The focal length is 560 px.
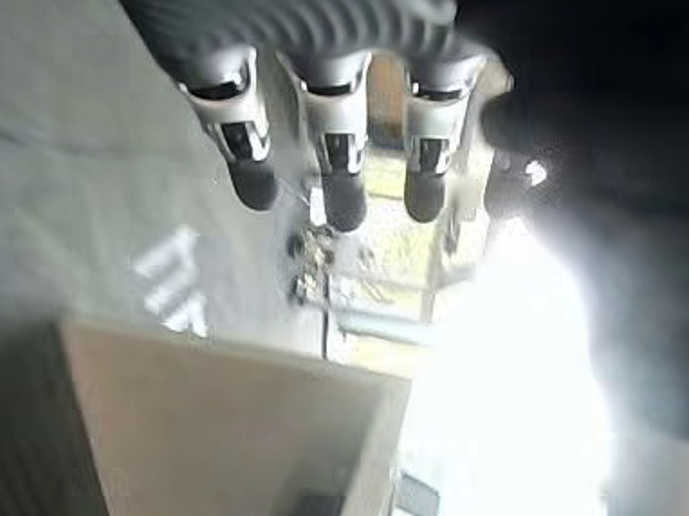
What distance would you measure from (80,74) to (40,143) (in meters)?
0.153

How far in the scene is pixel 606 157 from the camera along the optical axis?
5.9 centimetres

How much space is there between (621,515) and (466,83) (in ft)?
0.298

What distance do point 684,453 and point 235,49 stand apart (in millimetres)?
95

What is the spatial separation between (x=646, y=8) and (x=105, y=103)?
4.131 ft

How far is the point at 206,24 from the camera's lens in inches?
3.60

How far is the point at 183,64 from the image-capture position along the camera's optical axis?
115mm

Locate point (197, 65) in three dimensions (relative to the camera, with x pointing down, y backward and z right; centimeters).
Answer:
(-3.4, -11.2, -2.5)

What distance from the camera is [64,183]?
43.72 inches

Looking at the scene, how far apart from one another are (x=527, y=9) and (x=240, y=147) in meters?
0.122

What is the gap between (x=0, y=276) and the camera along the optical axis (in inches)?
39.53

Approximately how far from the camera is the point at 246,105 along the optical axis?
6.05 inches

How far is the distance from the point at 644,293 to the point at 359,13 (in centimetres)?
5.2

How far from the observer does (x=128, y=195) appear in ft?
4.273

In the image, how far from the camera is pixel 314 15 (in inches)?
3.28

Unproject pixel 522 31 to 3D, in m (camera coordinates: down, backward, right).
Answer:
(-0.023, -0.059, 0.018)

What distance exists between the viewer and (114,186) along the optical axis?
1249mm

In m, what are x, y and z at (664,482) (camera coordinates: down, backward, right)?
(0.031, -0.070, 0.044)
